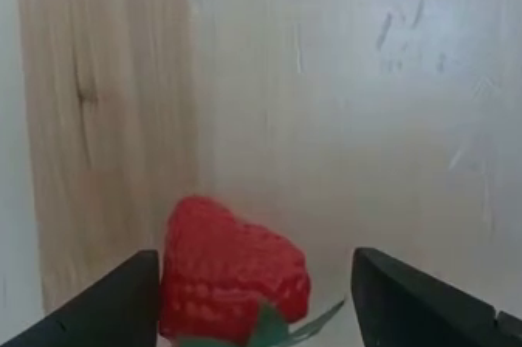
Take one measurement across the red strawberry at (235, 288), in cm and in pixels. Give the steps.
True span ≈ 2.6 cm
Opposite edges: (230, 341), (243, 220)
Span in the image = √((243 − 230)² + (341 − 220)²) = 122 px
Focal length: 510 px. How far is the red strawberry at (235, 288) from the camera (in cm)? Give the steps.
Depth = focal length × true span ÷ span in the image = 510 × 2.6 ÷ 122 = 10.9 cm
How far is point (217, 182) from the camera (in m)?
0.118
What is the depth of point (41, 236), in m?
0.122
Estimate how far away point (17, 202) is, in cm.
12.1
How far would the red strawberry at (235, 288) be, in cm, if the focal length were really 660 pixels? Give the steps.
Depth = focal length × true span ÷ span in the image = 660 × 2.6 ÷ 122 = 14.1 cm
